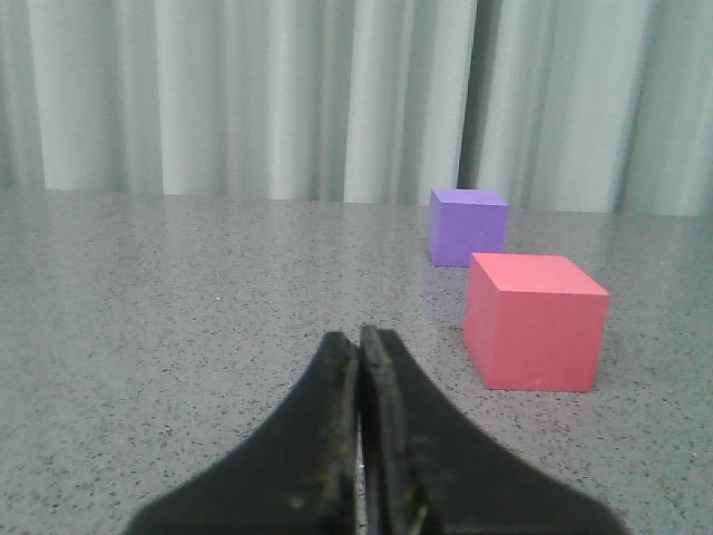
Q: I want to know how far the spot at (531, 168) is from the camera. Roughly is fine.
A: ~718 mm
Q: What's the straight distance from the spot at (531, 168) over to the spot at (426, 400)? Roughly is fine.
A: ~682 mm
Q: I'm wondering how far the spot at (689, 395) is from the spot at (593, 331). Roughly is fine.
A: ~74 mm
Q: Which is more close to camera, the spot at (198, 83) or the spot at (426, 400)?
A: the spot at (426, 400)
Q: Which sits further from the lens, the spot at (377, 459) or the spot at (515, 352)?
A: the spot at (515, 352)
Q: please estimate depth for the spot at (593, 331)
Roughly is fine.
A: ~302 mm
